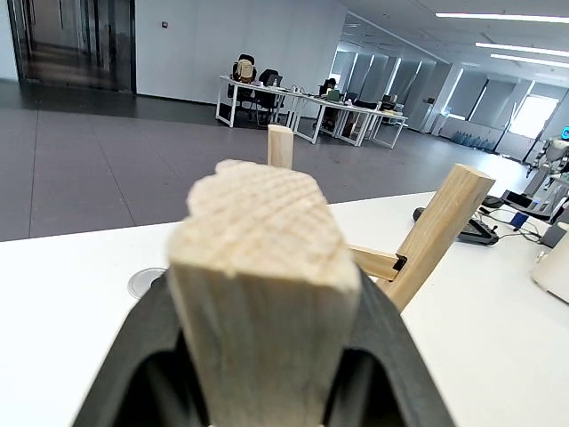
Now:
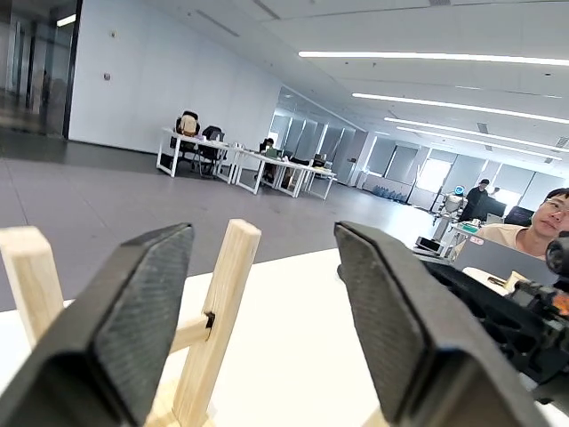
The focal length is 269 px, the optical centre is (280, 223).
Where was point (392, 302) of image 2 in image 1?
on the gripper
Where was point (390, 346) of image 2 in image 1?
on the gripper
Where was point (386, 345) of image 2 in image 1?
on the gripper
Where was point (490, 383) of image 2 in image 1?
on the gripper
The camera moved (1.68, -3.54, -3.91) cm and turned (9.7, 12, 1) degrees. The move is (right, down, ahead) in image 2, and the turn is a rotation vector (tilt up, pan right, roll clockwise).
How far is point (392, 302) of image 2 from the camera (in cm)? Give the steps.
Same point in image 1: it moves with the camera, so can't triangulate
Depth: about 6.5 cm
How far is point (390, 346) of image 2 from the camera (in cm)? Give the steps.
Same point in image 1: it moves with the camera, so can't triangulate
Depth: about 6.7 cm
